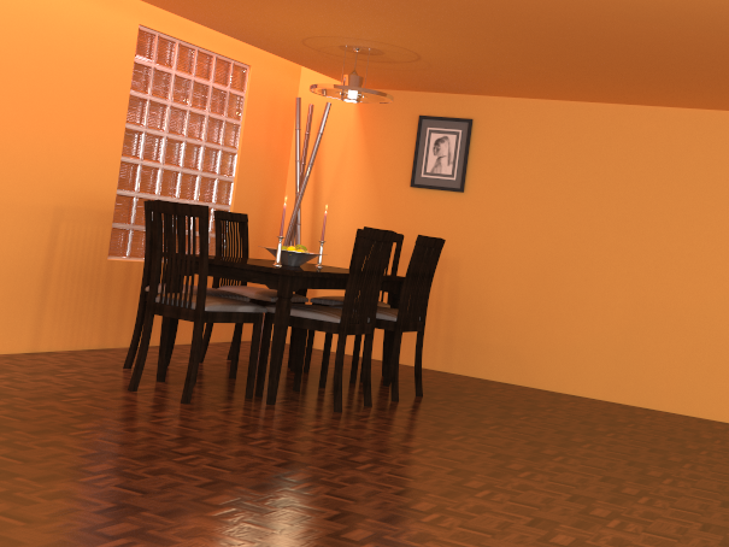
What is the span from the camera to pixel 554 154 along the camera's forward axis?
6.29m

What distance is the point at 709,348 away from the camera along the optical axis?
5872mm

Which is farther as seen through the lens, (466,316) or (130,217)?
(466,316)

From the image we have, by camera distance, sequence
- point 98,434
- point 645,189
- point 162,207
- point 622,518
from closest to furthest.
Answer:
point 622,518 → point 98,434 → point 162,207 → point 645,189

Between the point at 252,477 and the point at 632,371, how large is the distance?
3377mm

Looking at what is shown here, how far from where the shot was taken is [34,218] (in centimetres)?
514

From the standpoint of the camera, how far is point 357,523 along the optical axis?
2866mm

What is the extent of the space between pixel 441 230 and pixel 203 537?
4213 millimetres

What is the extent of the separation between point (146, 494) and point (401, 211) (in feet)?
13.2

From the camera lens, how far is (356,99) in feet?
17.8

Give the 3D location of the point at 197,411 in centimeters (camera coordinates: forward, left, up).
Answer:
(422, 65, -53)

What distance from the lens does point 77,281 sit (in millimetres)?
5464

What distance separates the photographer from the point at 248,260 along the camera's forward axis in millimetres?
5069

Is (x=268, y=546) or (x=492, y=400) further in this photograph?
(x=492, y=400)

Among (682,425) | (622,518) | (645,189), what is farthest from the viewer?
(645,189)

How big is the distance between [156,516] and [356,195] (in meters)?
4.33

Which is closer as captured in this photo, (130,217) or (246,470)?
(246,470)

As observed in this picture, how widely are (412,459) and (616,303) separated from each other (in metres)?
2.69

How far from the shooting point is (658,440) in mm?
4908

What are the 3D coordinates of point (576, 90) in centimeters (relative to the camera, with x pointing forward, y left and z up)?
(586, -118, 102)

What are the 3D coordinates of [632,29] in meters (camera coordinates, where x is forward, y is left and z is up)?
(4.19, -1.07, 0.97)

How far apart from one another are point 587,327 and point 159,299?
2740mm

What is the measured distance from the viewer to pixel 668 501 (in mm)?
3602
